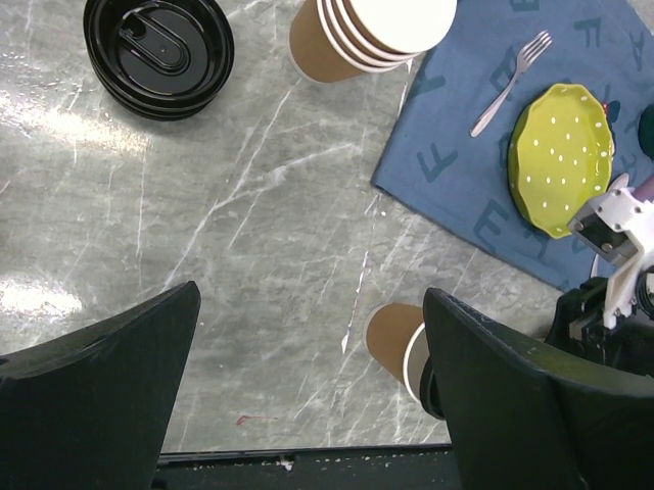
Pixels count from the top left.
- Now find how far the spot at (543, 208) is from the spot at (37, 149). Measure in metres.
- Roughly 0.545 m in a straight line.
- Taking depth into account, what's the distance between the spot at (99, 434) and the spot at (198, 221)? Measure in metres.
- Best guess: 0.265 m.
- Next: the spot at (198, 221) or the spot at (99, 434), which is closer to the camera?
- That's the spot at (99, 434).
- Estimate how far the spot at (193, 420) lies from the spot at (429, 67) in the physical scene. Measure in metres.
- Straight line: 0.412 m.
